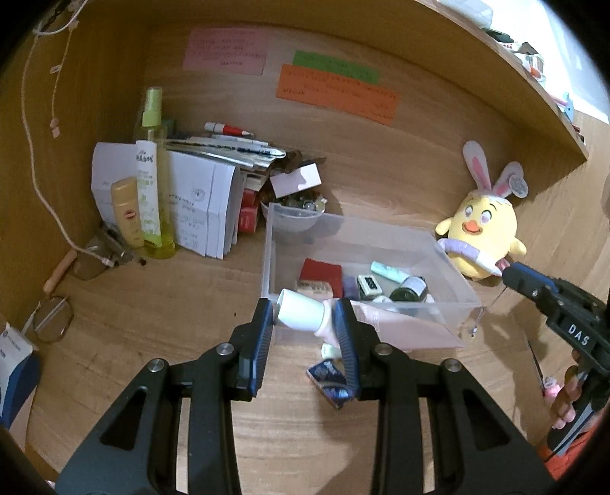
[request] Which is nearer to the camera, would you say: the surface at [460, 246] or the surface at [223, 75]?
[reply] the surface at [223, 75]
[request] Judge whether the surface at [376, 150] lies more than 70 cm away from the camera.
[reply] nope
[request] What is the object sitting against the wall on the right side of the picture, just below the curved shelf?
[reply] It is a yellow plush toy chick with pink bunny ears.
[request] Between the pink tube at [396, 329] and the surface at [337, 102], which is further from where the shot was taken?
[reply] the surface at [337, 102]
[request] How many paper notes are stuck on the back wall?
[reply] Three notes.
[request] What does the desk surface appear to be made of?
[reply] The desk surface appears to be made of wood or a wood-look laminate.
